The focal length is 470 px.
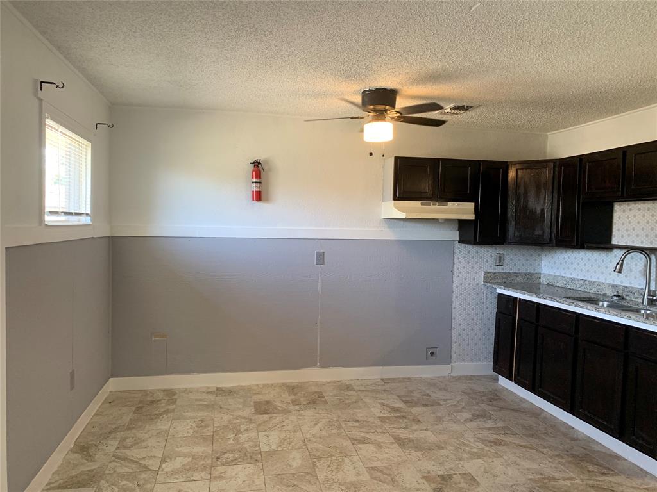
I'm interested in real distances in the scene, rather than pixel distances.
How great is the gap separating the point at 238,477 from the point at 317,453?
55cm

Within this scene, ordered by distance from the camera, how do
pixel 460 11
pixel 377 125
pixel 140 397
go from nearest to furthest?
pixel 460 11, pixel 377 125, pixel 140 397

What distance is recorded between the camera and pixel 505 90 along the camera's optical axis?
333cm

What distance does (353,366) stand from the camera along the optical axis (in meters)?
4.52

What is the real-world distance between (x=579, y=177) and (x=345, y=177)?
1994 millimetres

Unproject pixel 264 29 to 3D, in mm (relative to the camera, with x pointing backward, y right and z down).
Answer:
(-2365, -322, -1080)

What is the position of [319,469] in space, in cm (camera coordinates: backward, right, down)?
(-287, -6, 135)

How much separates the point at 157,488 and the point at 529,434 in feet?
8.29

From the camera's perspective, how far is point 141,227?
408 cm

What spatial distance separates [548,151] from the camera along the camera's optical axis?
4.84 m

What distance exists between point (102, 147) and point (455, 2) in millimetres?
2936

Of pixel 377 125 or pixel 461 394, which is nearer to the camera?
pixel 377 125

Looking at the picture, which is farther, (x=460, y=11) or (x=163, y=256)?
(x=163, y=256)

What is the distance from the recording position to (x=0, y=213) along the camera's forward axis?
210 centimetres

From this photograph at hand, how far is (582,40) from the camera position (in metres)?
2.41

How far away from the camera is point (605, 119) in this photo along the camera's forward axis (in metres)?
4.09

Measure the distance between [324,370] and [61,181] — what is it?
8.91 feet

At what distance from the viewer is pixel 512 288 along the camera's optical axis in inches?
165

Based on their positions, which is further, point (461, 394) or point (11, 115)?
point (461, 394)

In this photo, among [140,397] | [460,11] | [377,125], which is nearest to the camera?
[460,11]

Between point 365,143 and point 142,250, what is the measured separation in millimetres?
2232

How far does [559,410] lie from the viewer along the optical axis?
12.2ft

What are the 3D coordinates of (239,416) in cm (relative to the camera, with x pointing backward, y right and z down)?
(-362, -68, 130)
